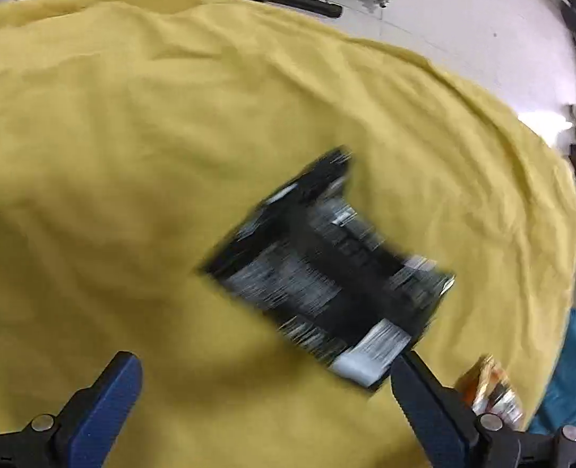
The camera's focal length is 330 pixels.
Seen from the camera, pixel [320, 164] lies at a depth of 12.6cm.
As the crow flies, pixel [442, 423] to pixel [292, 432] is 9.5cm.
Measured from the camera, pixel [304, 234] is 12.4cm away.
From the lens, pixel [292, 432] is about 14.3cm away.
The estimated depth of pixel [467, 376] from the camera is 16.1cm.
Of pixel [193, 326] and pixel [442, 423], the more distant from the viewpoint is pixel [193, 326].
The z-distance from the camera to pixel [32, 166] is 9.0cm.
